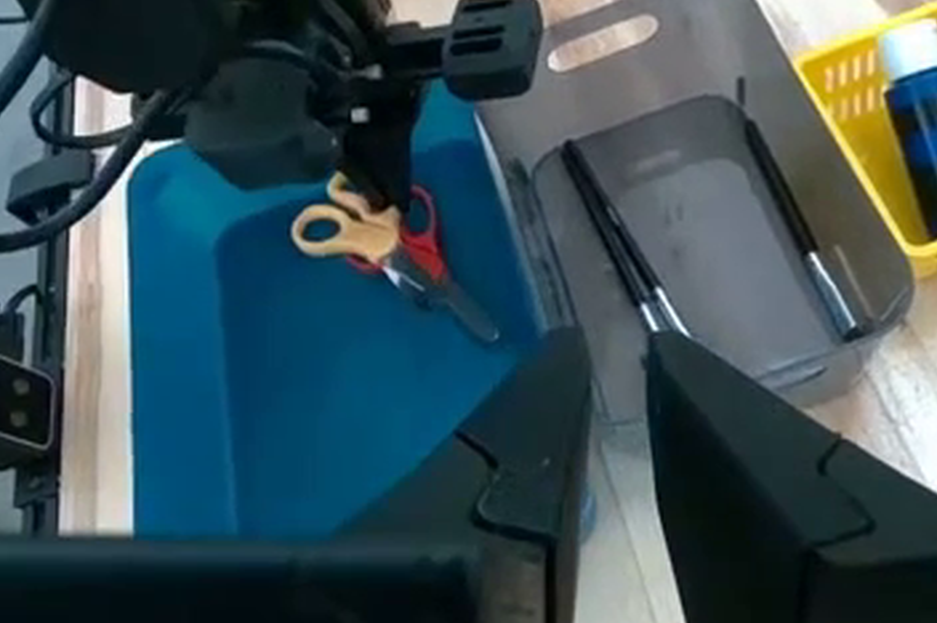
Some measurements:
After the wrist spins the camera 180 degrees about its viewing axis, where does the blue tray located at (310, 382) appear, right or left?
right
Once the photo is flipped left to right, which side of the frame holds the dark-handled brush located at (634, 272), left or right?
left
